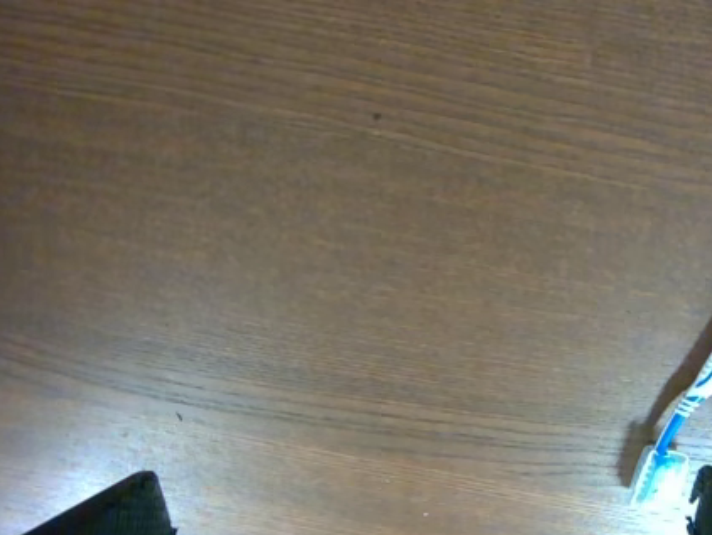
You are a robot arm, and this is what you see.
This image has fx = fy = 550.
**So is the blue toothbrush left of the fingers, or right of them? Tell me briefly.**
Should be right.

**Would moving the gripper 3 inches in its pointing direction leave it still before the blue toothbrush?**
yes

